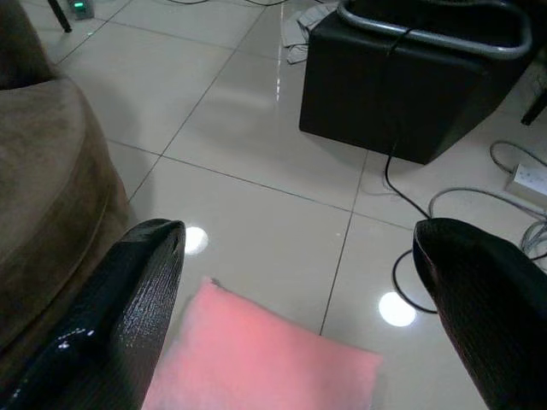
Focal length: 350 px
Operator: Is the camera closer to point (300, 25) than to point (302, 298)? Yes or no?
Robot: no
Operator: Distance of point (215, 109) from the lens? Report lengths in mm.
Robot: about 1046 mm
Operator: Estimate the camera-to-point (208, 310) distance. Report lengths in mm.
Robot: about 624 mm
